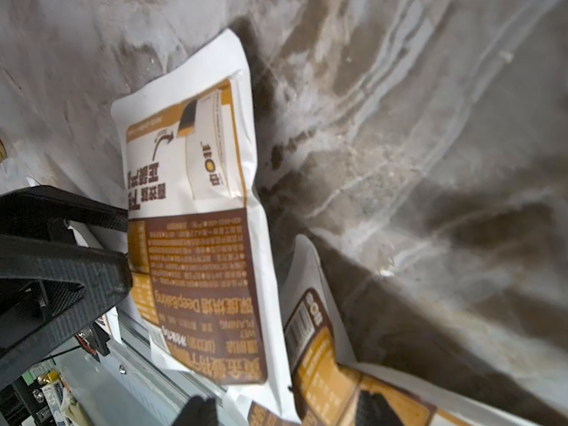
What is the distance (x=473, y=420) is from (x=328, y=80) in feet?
0.303

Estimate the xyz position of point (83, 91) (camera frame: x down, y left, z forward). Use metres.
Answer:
(-0.060, 0.105, 0.202)

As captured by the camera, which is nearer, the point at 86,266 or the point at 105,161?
the point at 86,266

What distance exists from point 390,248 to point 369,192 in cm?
1.7

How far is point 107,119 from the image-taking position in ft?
0.648

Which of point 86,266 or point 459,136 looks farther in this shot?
point 86,266

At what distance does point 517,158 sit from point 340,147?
0.045 m

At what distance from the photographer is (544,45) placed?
0.070 meters

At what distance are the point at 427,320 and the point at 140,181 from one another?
0.116m

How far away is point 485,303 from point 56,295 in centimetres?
16.5

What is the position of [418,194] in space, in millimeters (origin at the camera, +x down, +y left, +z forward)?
(-5, -35, 101)

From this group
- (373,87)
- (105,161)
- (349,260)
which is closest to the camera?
(373,87)

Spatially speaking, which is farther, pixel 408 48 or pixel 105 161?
pixel 105 161

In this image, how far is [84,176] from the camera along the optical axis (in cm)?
25.2

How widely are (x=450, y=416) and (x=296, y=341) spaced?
47 millimetres

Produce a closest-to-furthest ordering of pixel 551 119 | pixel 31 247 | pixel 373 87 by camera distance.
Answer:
pixel 551 119, pixel 373 87, pixel 31 247

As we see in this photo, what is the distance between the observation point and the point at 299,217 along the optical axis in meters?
0.135

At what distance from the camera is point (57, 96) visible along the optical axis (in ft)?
0.743

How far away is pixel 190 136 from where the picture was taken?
131 millimetres

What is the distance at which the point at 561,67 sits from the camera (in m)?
0.070

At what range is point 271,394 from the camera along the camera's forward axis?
0.428 feet

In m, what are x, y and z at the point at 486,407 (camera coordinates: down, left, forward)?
(0.048, -0.054, 0.107)

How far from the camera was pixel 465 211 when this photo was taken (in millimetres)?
95
